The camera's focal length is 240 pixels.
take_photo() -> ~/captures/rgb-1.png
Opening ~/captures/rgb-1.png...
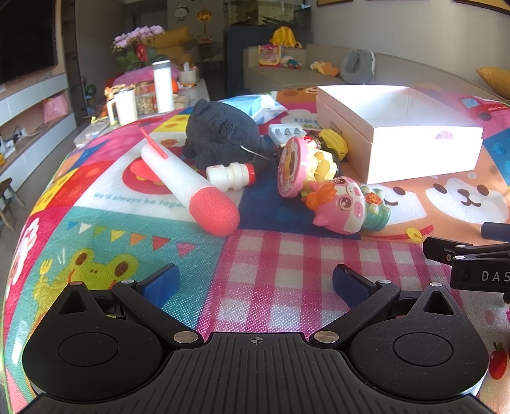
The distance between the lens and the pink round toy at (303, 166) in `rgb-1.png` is 19.0 cm.
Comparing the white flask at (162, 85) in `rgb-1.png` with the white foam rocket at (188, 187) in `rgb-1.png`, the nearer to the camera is the white foam rocket.
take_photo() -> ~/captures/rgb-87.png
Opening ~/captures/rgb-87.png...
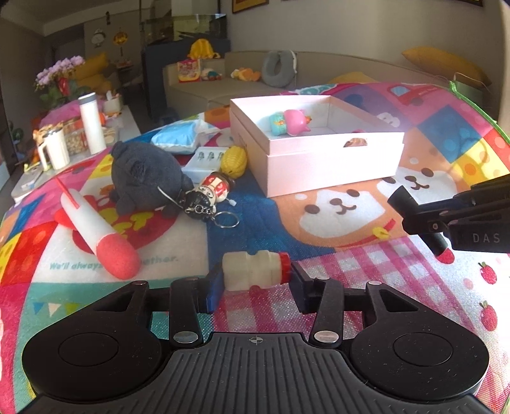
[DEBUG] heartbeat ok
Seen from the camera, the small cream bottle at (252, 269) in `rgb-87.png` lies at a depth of 12.8 cm.
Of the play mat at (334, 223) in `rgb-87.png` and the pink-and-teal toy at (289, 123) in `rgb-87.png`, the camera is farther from the pink-and-teal toy.
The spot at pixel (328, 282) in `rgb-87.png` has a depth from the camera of 9.6 cm.
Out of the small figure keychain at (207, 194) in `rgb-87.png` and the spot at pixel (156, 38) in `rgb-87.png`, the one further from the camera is the spot at pixel (156, 38) in `rgb-87.png`.
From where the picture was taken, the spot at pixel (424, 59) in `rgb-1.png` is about 99.1 cm away.
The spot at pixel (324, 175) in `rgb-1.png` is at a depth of 19.9 cm.
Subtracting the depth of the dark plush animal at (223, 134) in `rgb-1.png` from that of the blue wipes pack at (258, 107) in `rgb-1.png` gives 11.3 cm.
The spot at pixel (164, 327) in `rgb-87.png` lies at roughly 13.8 cm from the camera.
